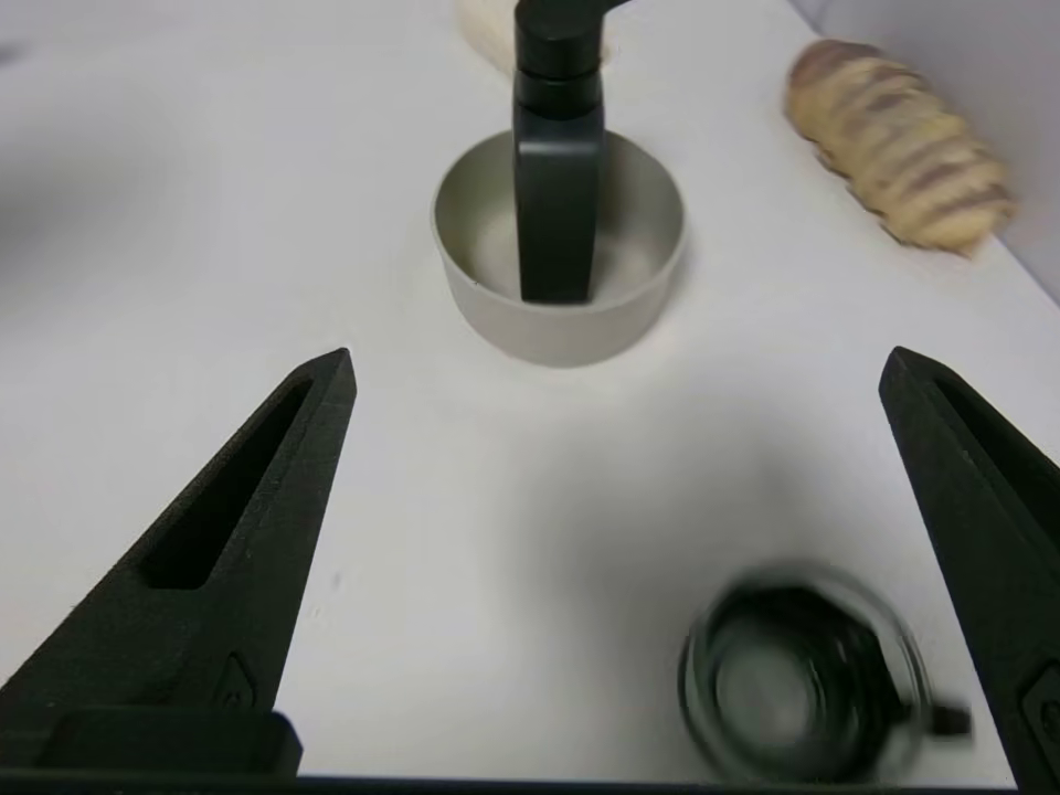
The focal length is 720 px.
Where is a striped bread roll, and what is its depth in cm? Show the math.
Pixel: (898, 145)
Opposite edges: (806, 50), (985, 238)
Apparent size = √((985 − 806)² + (238 − 50)²) = 260 px
Real size ≈ 15.5 cm
Distance = focal length × real size / apparent size = 720 × 15.5 / 260 = 42.9 cm
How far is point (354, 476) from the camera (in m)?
0.325
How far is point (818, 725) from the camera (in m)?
0.266
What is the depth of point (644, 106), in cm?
48.1
